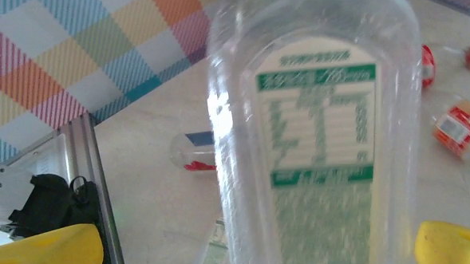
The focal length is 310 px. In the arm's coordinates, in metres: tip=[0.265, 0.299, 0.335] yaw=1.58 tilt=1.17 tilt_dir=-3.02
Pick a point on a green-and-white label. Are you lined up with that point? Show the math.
Green-and-white label: at (317, 100)
Where the gripper would land if lowered vertically: (256, 239)
Gap right in the image ≈ 0.024 m
Gap up in the image ≈ 0.022 m
Image right, in the arm's axes = (cos(yaw), sin(yaw)) = (cos(1.58), sin(1.58)) = (-0.009, 1.000)
Image up, in the arm's axes = (-sin(yaw), cos(yaw)) = (-1.000, -0.009)
Move = gap right × image right + gap up × image up = 0.024 × (-0.009, 1.000) + 0.022 × (-1.000, -0.009) = (-0.022, 0.024) m
Target = tip + move = (0.265, 0.299) + (-0.022, 0.024) = (0.243, 0.323) m
Length of the move = √((-0.022)² + 0.024²) = 0.033 m
Lined up (within 0.02 m)? 0.033 ≥ 0.02, so no
